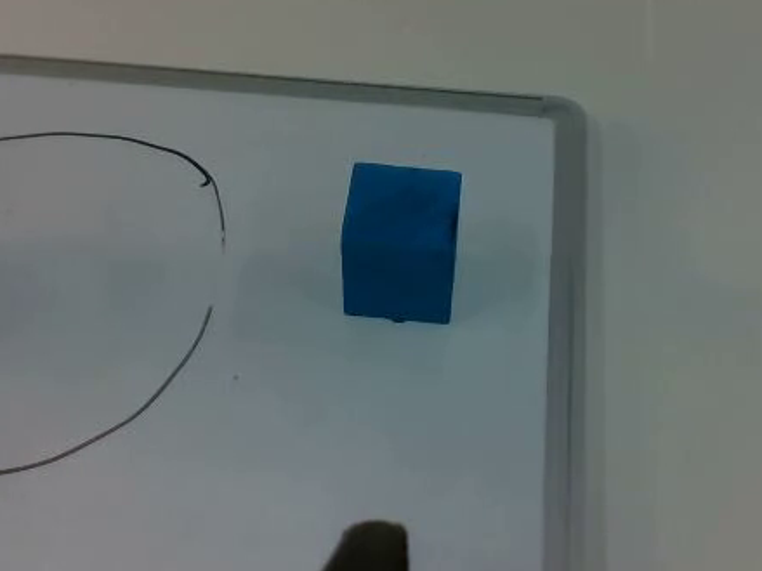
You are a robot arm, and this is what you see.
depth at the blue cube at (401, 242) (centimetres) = 44
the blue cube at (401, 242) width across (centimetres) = 5
